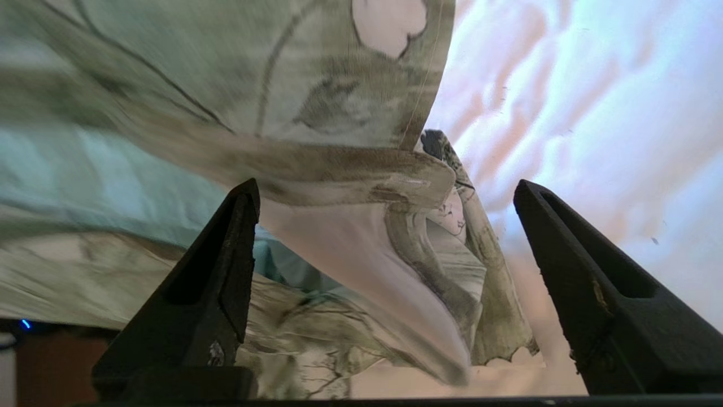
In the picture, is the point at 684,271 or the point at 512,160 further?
the point at 512,160

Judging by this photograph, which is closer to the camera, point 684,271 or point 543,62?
point 684,271

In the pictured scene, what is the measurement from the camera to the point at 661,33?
198 millimetres

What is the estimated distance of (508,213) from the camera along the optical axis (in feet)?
0.784

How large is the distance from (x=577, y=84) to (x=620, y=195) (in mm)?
75

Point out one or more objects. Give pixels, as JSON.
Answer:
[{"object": "shirt", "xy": [351, 181]}]

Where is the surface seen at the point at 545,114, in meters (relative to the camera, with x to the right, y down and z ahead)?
(0.120, -0.059, 0.235)

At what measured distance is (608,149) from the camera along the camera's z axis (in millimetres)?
209

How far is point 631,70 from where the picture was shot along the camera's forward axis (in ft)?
0.674

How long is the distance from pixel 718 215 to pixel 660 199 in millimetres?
23

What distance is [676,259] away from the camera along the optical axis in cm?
18.0

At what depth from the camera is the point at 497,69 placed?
261 millimetres

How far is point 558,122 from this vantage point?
22.9 centimetres

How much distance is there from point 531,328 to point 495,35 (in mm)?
207

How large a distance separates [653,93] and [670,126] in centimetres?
2.1

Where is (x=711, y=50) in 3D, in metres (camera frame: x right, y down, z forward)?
(0.181, -0.080, 0.185)

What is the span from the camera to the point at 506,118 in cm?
25.1
